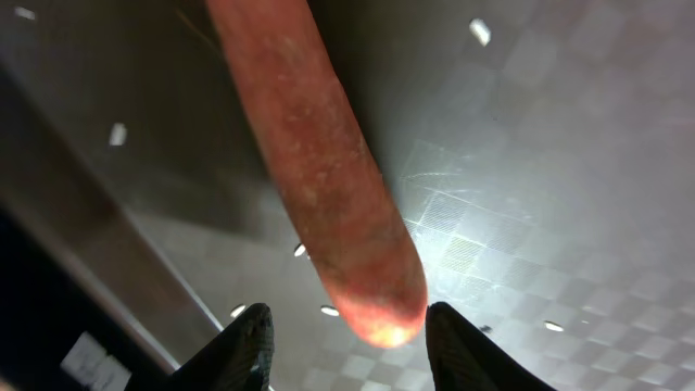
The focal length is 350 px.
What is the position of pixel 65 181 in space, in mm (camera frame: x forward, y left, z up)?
(99, 81, 4)

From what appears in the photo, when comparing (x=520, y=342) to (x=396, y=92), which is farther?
(x=520, y=342)

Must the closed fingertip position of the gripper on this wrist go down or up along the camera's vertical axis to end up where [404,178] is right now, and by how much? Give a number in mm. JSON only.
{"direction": "up", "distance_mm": 39}

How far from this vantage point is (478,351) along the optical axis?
66mm

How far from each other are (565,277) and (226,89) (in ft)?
0.421

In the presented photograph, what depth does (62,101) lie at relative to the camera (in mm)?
93

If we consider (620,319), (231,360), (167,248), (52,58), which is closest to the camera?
(231,360)

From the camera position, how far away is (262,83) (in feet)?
0.245

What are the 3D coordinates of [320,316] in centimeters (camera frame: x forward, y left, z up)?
(12.9, 1.1, -4.4)

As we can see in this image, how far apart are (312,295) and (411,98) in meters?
0.075

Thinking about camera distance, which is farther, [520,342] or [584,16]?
[520,342]

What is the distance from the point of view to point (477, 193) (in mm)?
110

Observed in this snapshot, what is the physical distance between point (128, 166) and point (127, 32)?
0.036m

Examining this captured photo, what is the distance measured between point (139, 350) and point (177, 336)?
1.2cm

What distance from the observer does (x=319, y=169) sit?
0.259 ft

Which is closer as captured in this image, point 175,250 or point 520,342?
point 175,250

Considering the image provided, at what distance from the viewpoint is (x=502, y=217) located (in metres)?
0.114

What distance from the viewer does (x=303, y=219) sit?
3.35 inches

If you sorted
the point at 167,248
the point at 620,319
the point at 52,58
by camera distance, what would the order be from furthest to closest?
1. the point at 620,319
2. the point at 167,248
3. the point at 52,58

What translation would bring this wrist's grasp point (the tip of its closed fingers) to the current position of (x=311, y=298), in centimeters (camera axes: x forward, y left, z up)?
(3.0, 1.3, -0.3)

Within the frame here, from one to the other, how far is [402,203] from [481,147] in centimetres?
2.9

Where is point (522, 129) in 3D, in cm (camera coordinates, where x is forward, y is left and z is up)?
(10.2, -5.0, 1.9)

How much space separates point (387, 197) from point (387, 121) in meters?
0.024

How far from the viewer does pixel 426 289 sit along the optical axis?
0.098m

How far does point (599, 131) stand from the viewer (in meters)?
0.103

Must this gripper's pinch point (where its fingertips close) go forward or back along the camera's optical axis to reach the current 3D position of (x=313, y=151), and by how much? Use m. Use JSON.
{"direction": "back", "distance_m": 0.018}

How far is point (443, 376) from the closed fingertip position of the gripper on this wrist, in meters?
0.028
